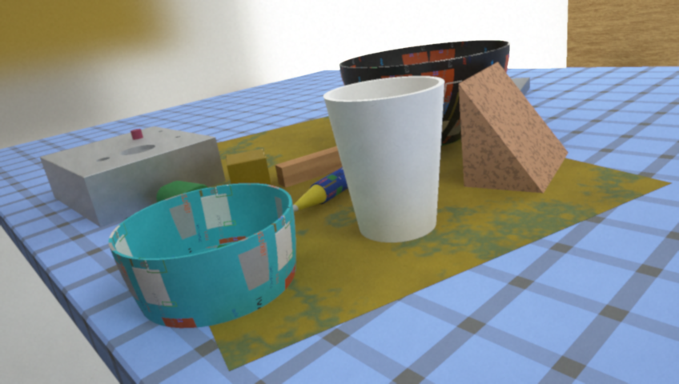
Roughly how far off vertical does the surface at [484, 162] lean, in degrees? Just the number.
0
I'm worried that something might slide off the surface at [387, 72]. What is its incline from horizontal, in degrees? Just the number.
86
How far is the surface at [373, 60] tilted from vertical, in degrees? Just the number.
4
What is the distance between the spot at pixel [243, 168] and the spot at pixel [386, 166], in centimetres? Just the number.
17
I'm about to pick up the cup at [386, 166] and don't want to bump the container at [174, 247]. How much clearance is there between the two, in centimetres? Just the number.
4
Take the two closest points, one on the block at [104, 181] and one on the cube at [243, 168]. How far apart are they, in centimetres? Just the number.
3
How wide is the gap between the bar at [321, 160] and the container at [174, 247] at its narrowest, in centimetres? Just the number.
11
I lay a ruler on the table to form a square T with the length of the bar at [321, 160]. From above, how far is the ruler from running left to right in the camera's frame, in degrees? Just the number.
61
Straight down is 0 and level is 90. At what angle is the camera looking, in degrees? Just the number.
70
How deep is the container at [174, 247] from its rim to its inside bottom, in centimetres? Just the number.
4
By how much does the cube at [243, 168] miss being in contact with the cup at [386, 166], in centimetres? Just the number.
11
